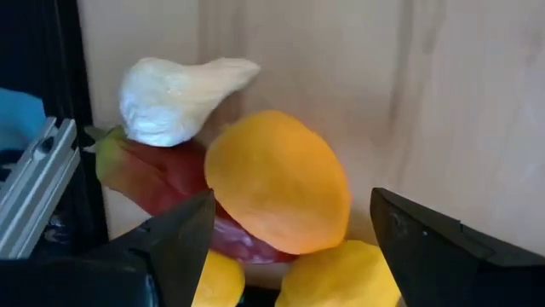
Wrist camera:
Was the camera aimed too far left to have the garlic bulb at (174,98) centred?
No.
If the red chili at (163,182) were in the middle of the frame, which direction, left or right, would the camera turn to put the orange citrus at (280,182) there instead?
Right.
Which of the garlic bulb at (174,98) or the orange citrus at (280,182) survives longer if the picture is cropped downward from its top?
The orange citrus.
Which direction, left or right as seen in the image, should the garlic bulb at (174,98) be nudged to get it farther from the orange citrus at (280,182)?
Left.
